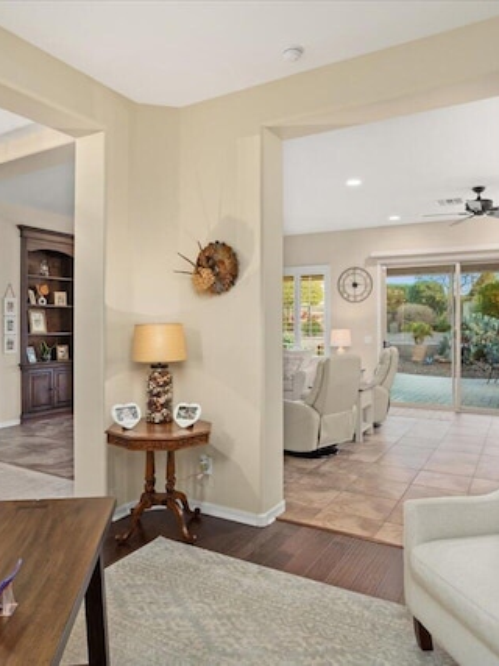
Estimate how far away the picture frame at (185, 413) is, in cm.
320.5
